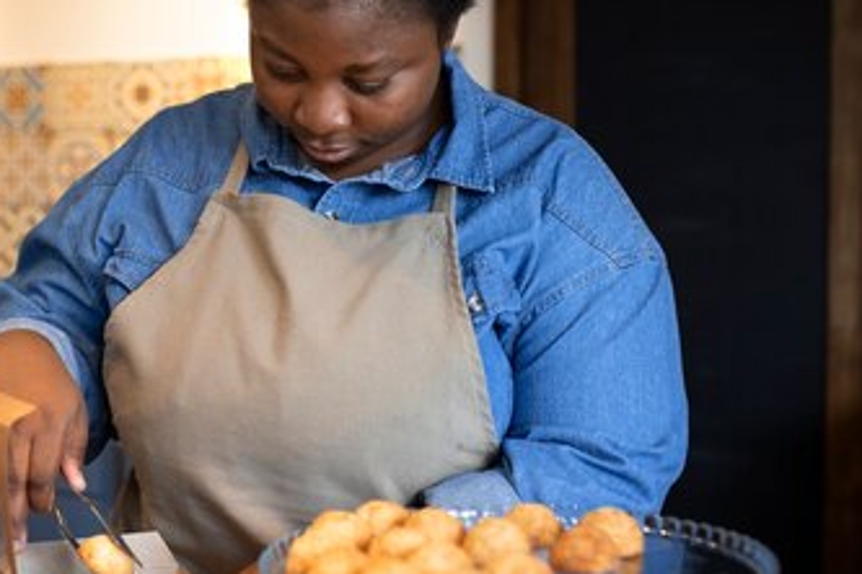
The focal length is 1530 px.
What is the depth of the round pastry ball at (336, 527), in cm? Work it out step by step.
Edges: (302, 535), (370, 529)
True size ≈ 5.3 cm
Size in pixels = √((370 - 302)² + (535 - 529)²) = 68 px
Distance = focal length × true size / size in pixels = 1530 × 5.3 / 68 = 119.2 cm
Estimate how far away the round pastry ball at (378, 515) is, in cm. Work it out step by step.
Edges: (361, 527), (403, 504)
True size ≈ 3.8 cm
Size in pixels = √((403 - 361)² + (527 - 504)²) = 48 px
Distance = focal length × true size / size in pixels = 1530 × 3.8 / 48 = 121.1 cm
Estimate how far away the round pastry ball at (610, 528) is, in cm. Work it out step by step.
Edges: (586, 512), (641, 554)
True size ≈ 5.3 cm
Size in pixels = √((641 - 586)² + (554 - 512)²) = 69 px
Distance = focal length × true size / size in pixels = 1530 × 5.3 / 69 = 117.5 cm
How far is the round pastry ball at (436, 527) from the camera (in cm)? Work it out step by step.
Edges: (404, 519), (464, 531)
True size ≈ 4.7 cm
Size in pixels = √((464 - 404)² + (531 - 519)²) = 61 px
Distance = focal length × true size / size in pixels = 1530 × 4.7 / 61 = 117.9 cm
